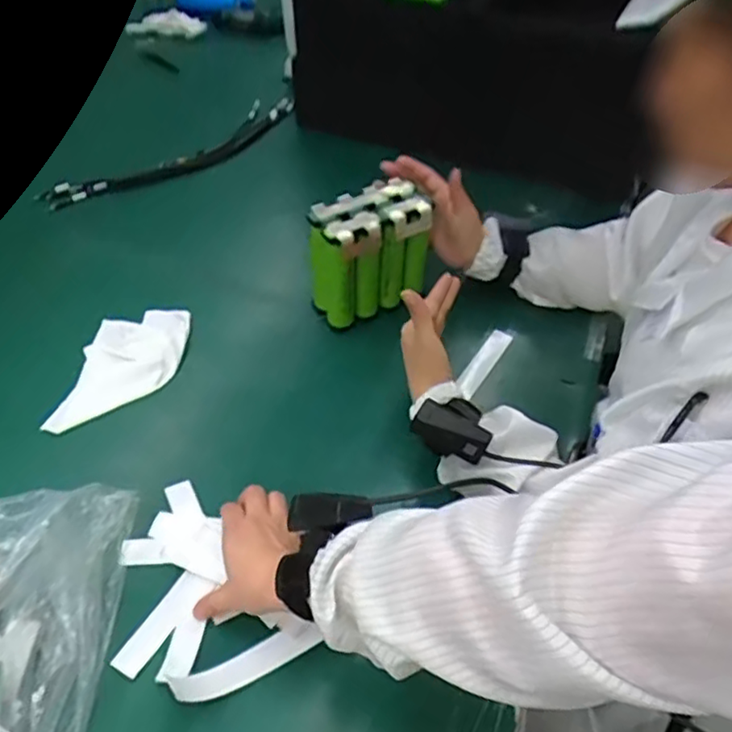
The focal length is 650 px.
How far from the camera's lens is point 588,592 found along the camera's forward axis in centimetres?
30.0

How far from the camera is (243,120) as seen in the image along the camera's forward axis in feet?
3.544

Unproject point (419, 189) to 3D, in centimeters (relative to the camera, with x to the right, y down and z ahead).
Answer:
(6.4, -21.1, 77.0)

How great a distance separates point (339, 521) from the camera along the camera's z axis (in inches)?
18.24

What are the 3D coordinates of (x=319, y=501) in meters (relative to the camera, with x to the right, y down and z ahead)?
(-0.035, 0.104, 0.495)

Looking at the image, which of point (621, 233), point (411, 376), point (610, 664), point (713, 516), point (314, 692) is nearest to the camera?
point (713, 516)

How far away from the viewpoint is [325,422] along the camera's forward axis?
2.362 ft

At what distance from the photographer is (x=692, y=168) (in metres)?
0.587

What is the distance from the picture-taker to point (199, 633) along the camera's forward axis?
1.811 feet

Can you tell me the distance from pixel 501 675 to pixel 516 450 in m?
0.270

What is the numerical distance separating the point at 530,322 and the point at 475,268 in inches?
3.95

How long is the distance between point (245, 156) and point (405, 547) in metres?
0.801

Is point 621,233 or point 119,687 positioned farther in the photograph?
point 621,233

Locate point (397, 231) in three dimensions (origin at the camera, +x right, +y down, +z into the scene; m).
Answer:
(0.035, -0.151, 0.728)

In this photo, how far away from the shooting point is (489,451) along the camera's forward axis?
58.4 cm

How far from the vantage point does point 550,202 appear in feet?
3.118

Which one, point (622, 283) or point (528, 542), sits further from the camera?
point (622, 283)

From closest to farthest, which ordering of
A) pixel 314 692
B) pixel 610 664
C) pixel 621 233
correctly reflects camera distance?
pixel 610 664
pixel 314 692
pixel 621 233

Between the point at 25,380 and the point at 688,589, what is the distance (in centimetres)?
81.7

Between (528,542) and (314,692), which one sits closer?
(528,542)

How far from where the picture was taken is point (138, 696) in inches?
20.42

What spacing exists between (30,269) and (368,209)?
1.565 feet

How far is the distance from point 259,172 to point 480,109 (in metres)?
0.369
